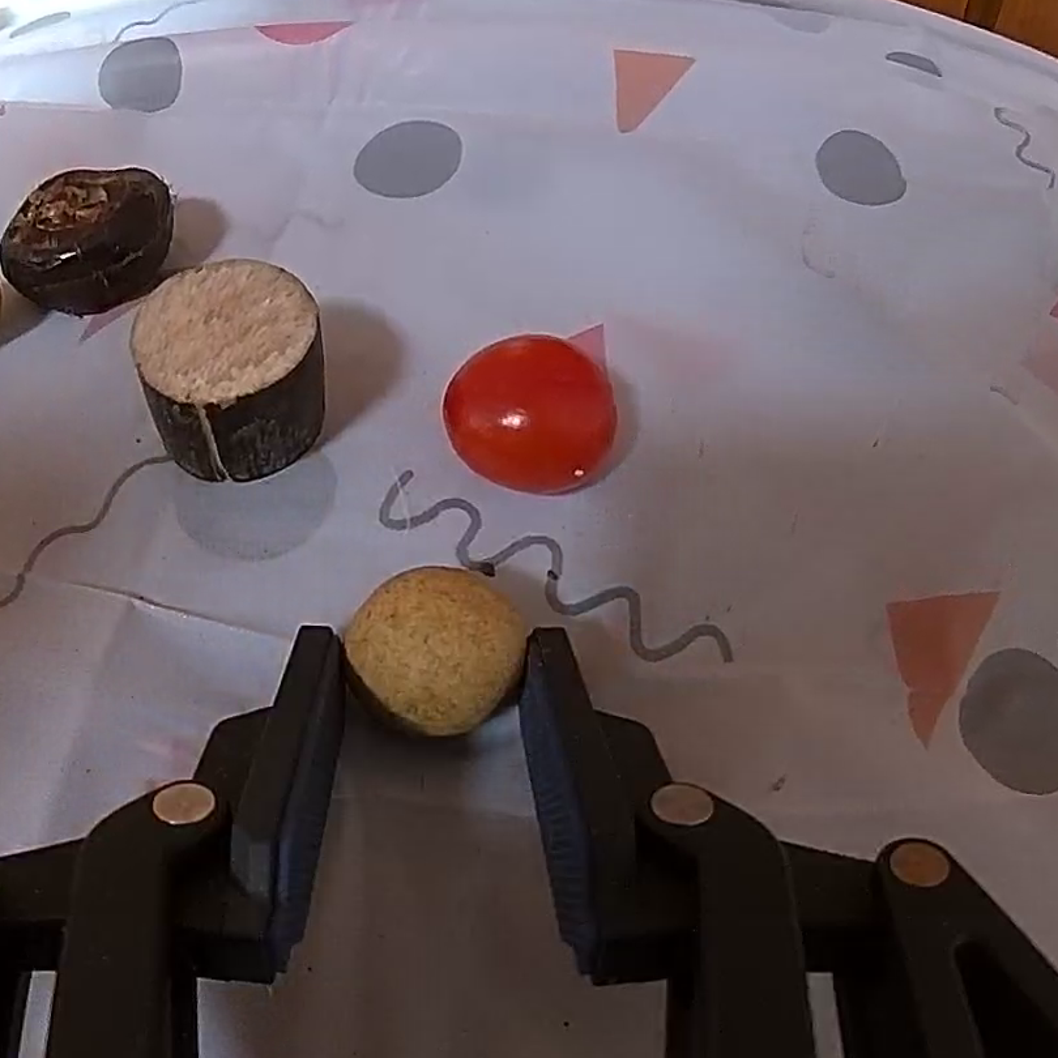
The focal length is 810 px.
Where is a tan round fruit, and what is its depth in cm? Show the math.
Position in the image: (435, 643)
Endpoints: (377, 588), (497, 708)
Size in the image = √((497 - 377)² + (708 - 588)²) = 170 px
Real size ≈ 2.5 cm
Depth = focal length · real size / size in the image = 810 · 2.5 / 170 = 11.9 cm
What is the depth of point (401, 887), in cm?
10.0
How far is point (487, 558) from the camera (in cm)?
13.8
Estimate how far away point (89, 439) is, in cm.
15.2
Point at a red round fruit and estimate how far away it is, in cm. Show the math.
Position in the image: (529, 406)
Endpoints: (443, 414), (615, 414)
Size in the image = 615 - 443 = 172 px
Real size ≈ 3.1 cm
Depth = focal length · real size / size in the image = 810 · 3.1 / 172 = 14.6 cm
